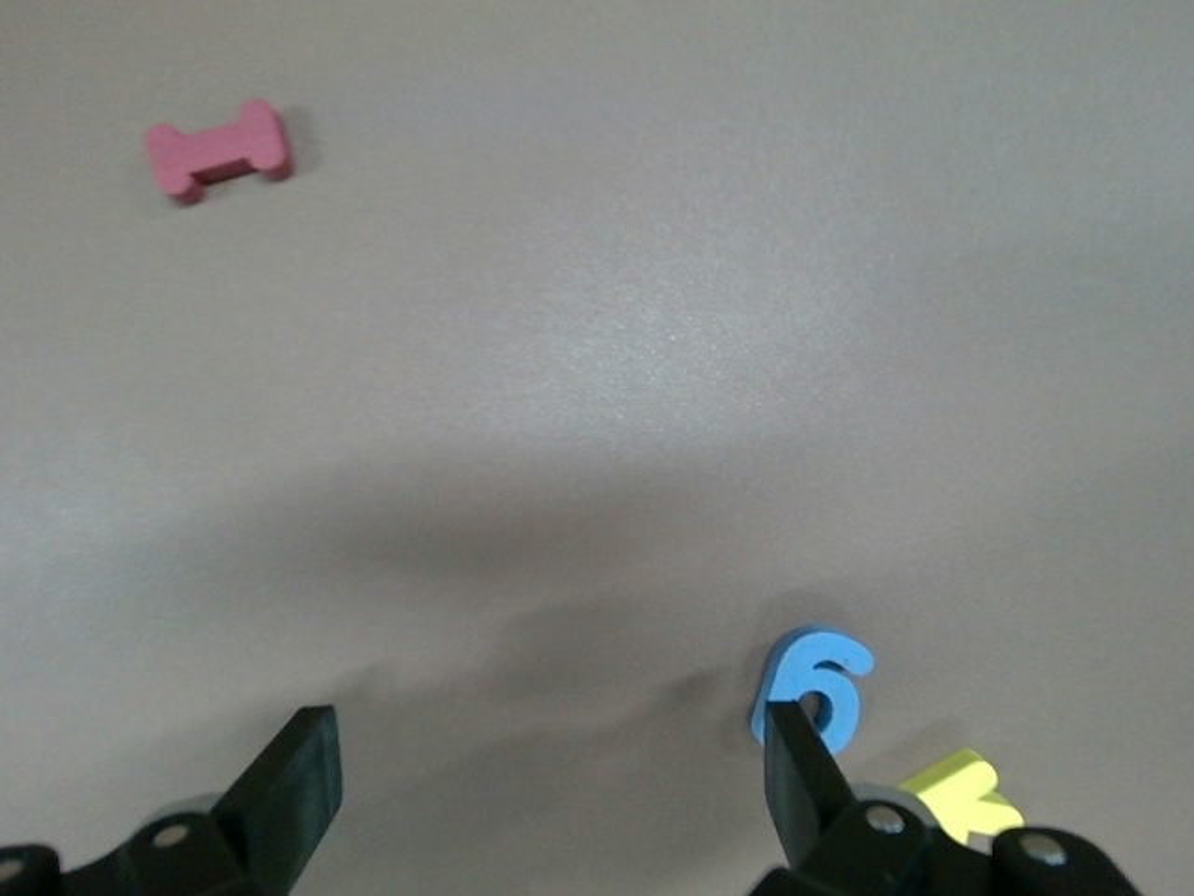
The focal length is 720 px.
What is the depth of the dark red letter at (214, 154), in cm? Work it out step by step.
True size ≈ 3.4 cm
Edge pixels: (151, 171), (289, 135)
Size in pixels = √((289 − 151)² + (171 − 135)²) = 143 px
Distance from the camera = focal length × true size / size in pixels = 720 × 3.4 / 143 = 17.1 cm
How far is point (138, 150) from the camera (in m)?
0.178
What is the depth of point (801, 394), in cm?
18.7
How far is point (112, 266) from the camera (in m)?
0.179
